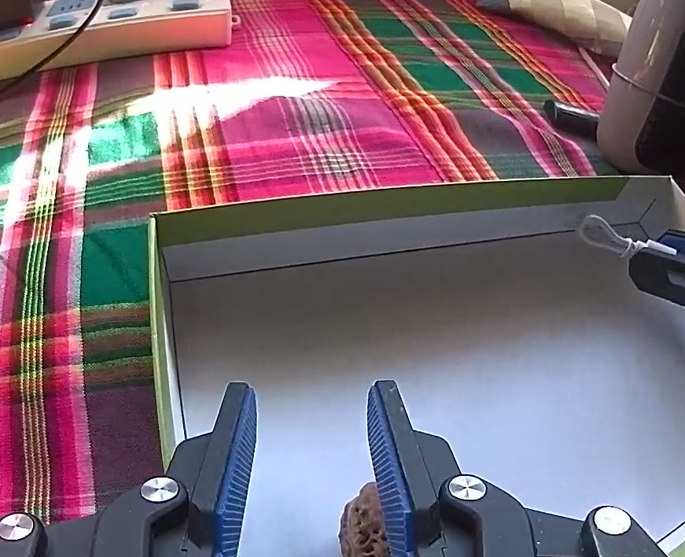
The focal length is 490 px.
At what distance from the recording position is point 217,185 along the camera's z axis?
201mm

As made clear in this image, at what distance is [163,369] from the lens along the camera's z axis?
4.68 inches

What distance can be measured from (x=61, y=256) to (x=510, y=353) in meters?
0.175

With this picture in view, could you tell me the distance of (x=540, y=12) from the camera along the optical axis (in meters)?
0.383

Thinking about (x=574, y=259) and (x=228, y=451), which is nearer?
(x=228, y=451)

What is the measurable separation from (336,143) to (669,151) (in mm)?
198

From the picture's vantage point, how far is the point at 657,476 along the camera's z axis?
14.6 centimetres

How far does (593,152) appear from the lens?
26.7cm

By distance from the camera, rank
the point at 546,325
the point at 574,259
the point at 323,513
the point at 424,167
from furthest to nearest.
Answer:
1. the point at 424,167
2. the point at 574,259
3. the point at 546,325
4. the point at 323,513

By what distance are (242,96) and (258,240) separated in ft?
0.394

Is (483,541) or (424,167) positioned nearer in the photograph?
(483,541)

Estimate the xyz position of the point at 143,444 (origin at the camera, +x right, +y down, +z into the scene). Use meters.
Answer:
(-0.059, 0.050, 0.132)

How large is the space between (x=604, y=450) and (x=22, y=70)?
371mm

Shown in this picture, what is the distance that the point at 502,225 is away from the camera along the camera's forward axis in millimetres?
195

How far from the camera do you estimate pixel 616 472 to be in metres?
0.146

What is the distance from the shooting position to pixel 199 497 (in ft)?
0.237

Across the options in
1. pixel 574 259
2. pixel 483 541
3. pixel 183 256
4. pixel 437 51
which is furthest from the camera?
pixel 437 51

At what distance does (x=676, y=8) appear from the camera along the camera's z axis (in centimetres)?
17.8

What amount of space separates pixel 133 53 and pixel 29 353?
210 mm

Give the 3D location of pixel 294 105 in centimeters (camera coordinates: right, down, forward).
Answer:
(-2.4, -9.0, 24.0)

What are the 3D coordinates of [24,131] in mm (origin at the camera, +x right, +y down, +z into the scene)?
(-169, -79, 211)

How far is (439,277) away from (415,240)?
0.056 feet

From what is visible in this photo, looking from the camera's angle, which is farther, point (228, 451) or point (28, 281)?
point (28, 281)
